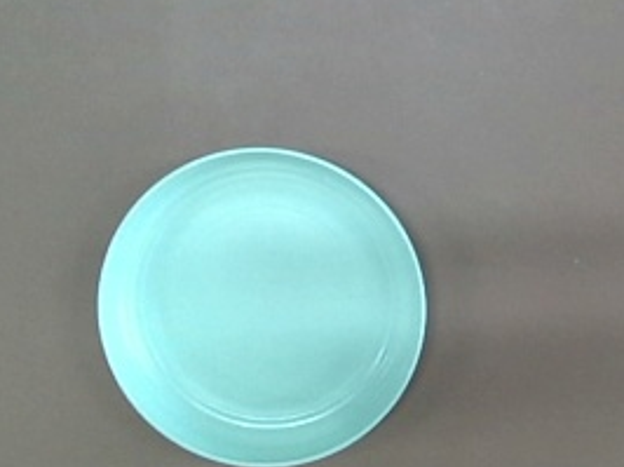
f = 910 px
The range from the camera to point (285,151) is 54 centimetres.
From the viewpoint of this photo, point (552,141) is 55 centimetres away.
From the viewpoint of this photo, point (470,313) is 57 centimetres away.
